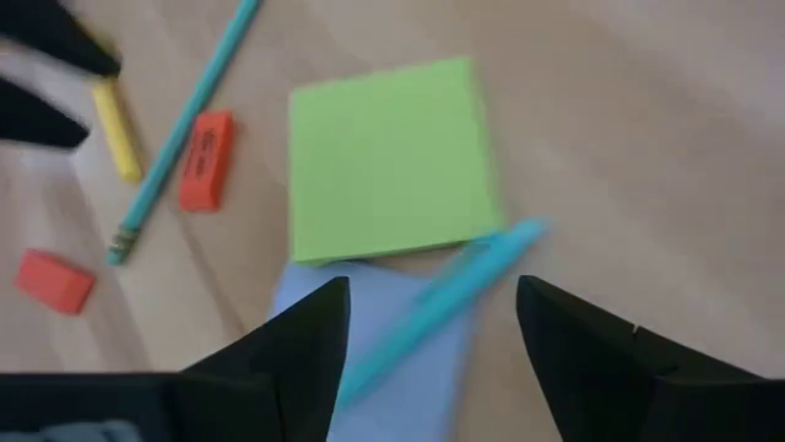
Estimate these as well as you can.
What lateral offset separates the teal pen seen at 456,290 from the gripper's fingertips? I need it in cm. 1.1 cm right or so.
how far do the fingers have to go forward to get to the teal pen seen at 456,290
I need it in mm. Around 24 mm forward.
